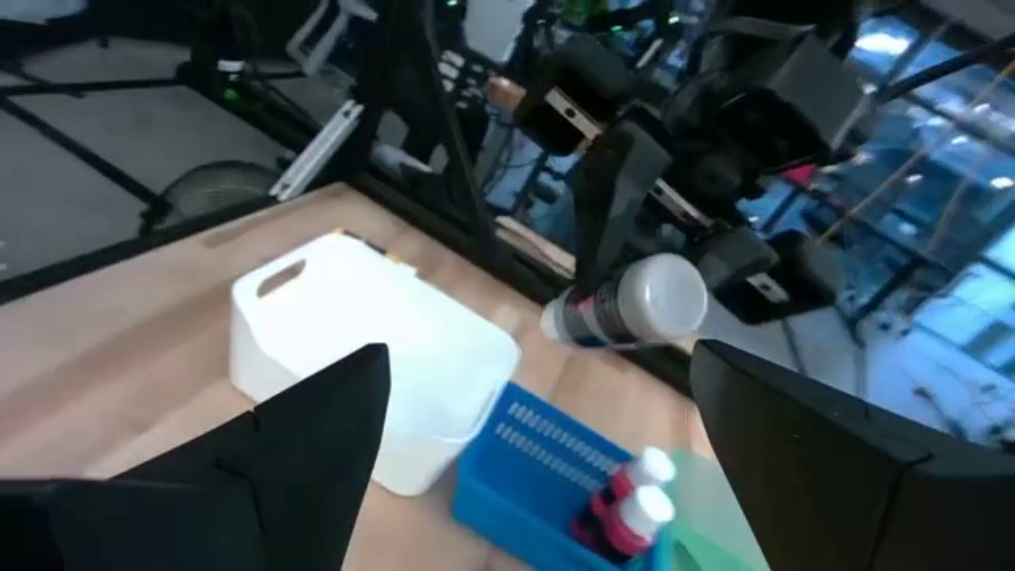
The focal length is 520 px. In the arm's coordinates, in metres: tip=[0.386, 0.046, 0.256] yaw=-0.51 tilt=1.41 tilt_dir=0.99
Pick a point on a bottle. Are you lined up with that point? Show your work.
Bottle: pixel (643, 310)
Going straight down, the gripper lands: below the picture
Offset right in the picture ~ 0.054 m
Offset up in the picture ~ 0.080 m
Picture right, in the arm's axes = (cos(yaw), sin(yaw)) = (cos(-0.51), sin(-0.51)) = (0.873, -0.488)
Picture up, in the arm's axes = (-sin(yaw), cos(yaw)) = (0.488, 0.873)
Move = offset right * picture right + offset up * picture up = 0.054 * (0.873, -0.488) + 0.080 * (0.488, 0.873) = (0.086, 0.043) m
New position = tip + move = (0.386, 0.046) + (0.086, 0.043) = (0.472, 0.089) m
Length of the move = sqrt(0.086**2 + 0.043**2) = 0.096 m
Lined up (within 0.02 m)? 0.096 >= 0.02, so no
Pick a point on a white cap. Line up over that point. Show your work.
White cap: pixel (646, 513)
Going straight down, the gripper lands: below the picture
Offset right in the picture ~ 0.160 m
Offset up in the picture ~ 0.122 m
Picture right, in the arm's axes = (cos(yaw), sin(yaw)) = (cos(-0.51), sin(-0.51)) = (0.873, -0.488)
Picture up, in the arm's axes = (-sin(yaw), cos(yaw)) = (0.488, 0.873)
Move = offset right * picture right + offset up * picture up = 0.160 * (0.873, -0.488) + 0.122 * (0.488, 0.873) = (0.199, 0.028) m
New position = tip + move = (0.386, 0.046) + (0.199, 0.028) = (0.585, 0.074) m
Length of the move = sqrt(0.199**2 + 0.028**2) = 0.201 m
Lined up before the move (within 0.02 m)? 0.201 >= 0.02, so no
